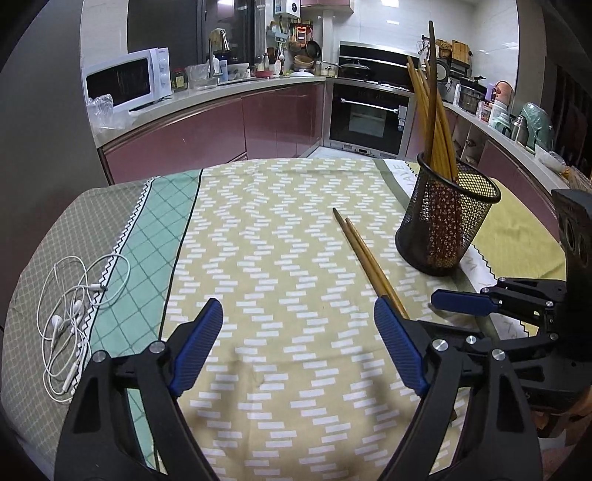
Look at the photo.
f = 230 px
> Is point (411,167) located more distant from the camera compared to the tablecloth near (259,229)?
yes
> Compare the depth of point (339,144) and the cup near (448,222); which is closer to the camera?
I'd say the cup near (448,222).
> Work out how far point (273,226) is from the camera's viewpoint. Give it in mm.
Maybe 245 mm.
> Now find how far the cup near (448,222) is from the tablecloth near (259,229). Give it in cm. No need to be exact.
19 cm
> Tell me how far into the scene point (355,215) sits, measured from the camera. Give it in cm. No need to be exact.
Around 26 cm.
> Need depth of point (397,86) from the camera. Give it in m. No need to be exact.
Roughly 1.81 m.
